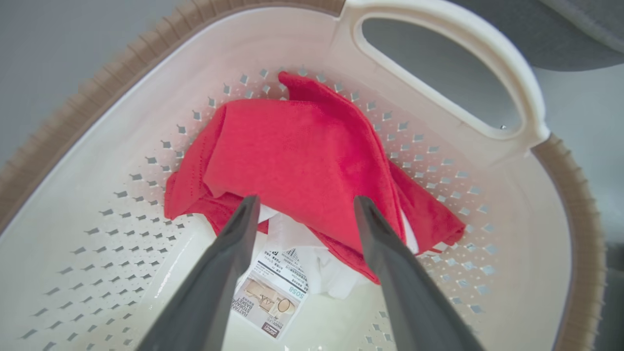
1. How much distance separates the camera from the surface at column 87, row 227? In centimeters, please. Roughly is fine. Digits only.
14
2. Need to know how much deeper the surface at column 572, row 117 is than the surface at column 460, row 246. In centimeters, please. Roughly is fine. Digits only.
10
3. What depth does the camera see the surface at column 337, row 334 at? In centimeters, please. Roughly is fine. Digits only.
22
4. Depth of the surface at column 531, row 30 from the viewer? In centimeters, please. Roughly is fine. Digits only.
21
5. From where this photo was taken, how far away is the surface at column 440, row 119? In centimeters, please. Roughly is fine. Digits only.
13
6. How far is the surface at column 460, row 246 away from the surface at column 254, row 42? In centimeters, please. Roughly is fine. Digits only.
19
